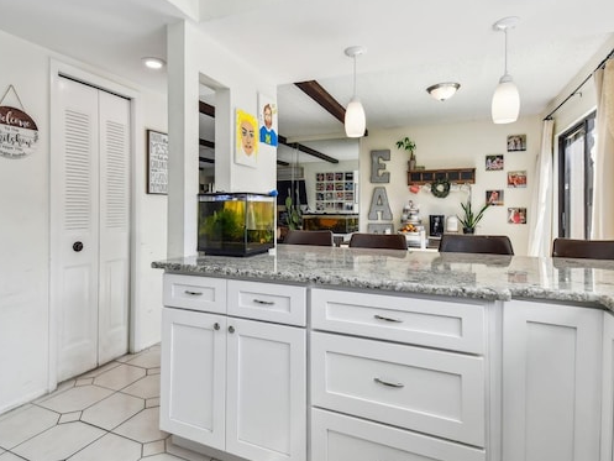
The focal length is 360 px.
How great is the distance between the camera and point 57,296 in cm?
233

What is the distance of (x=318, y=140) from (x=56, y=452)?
4.51 meters

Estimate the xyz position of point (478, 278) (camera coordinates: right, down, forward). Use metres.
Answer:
(0.62, 0.17, 1.33)

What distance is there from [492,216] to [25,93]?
4870mm

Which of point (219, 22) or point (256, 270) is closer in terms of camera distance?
point (256, 270)

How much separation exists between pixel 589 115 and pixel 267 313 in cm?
334

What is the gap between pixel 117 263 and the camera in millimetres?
2770

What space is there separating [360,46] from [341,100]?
1.87 metres

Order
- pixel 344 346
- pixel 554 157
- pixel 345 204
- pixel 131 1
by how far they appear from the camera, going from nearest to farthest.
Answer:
1. pixel 344 346
2. pixel 131 1
3. pixel 554 157
4. pixel 345 204

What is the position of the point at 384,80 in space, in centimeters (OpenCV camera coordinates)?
(72, -140, 337)

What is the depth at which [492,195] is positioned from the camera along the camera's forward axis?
15.4 feet

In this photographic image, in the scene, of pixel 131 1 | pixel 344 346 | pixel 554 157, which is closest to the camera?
pixel 344 346

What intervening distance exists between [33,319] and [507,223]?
4.91 m

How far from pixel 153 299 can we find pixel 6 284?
1.10 meters

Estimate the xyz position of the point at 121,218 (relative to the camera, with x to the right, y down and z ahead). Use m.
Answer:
(-1.42, -0.10, 2.76)

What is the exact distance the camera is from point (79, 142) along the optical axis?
7.94 ft

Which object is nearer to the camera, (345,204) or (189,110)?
(189,110)

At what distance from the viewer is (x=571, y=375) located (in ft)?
3.67

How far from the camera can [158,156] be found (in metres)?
2.99

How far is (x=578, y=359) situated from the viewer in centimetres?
111

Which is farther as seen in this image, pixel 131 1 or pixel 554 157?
pixel 554 157

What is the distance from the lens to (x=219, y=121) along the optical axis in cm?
224

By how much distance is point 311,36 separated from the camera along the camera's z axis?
1995 mm
